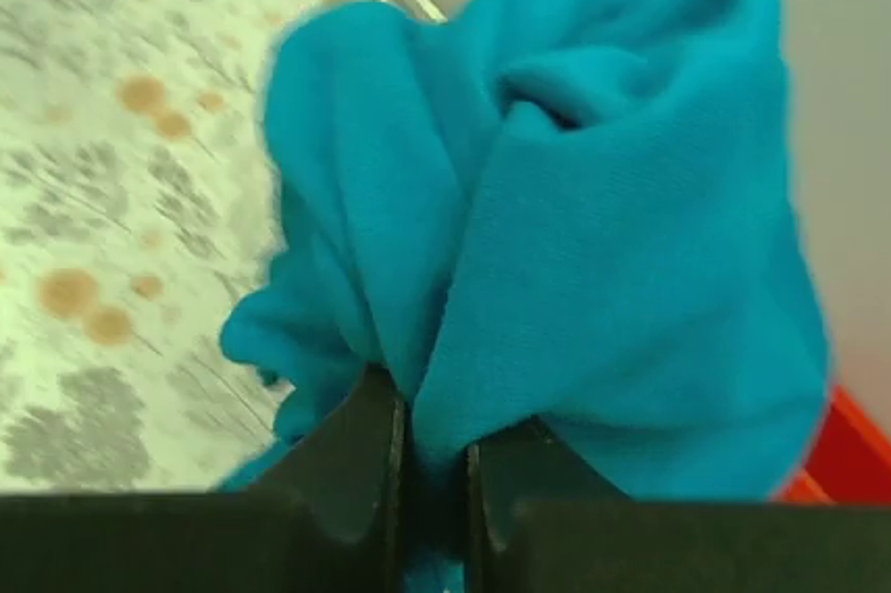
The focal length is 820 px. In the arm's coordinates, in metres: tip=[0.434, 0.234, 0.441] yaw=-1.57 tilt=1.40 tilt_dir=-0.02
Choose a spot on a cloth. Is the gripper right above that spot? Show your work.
Cloth: at (538, 215)
Where the gripper would land: (440, 349)
Error right in the image ≈ 0.003 m
Error up in the image ≈ -0.004 m
Image right, in the arm's axes = (cos(yaw), sin(yaw)) = (cos(-1.57), sin(-1.57)) = (0.001, -1.000)
Image up, in the arm's axes = (-sin(yaw), cos(yaw)) = (1.000, 0.001)
Move = error right × image right + error up × image up = 0.003 × (0.001, -1.000) + (-0.004) × (1.000, 0.001) = (-0.004, -0.003) m
Goal = tip + move = (0.434, 0.234) + (-0.004, -0.003) = (0.430, 0.231) m
Distance to move = √((-0.004)² + (-0.003)²) = 0.005 m
Lined up (within 0.02 m)? 0.005 < 0.02, so yes
